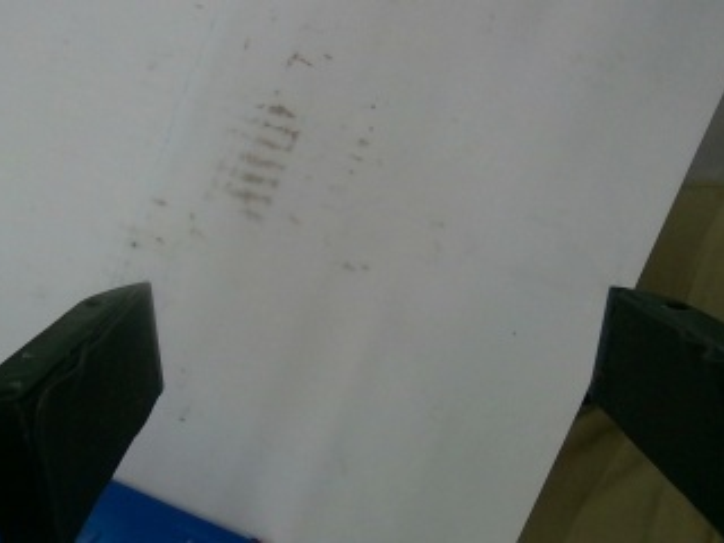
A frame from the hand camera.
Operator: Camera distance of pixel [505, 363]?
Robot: Estimated at 30.4 cm.
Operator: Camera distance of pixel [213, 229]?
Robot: Estimated at 30.2 cm.
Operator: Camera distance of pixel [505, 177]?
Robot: Estimated at 30.2 cm.
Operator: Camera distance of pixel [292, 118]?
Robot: Estimated at 30.1 cm.
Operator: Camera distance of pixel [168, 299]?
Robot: Estimated at 30.2 cm.
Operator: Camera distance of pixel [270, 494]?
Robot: Estimated at 30.5 cm.
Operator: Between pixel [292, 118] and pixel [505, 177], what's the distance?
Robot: Roughly 13.4 cm in a straight line.
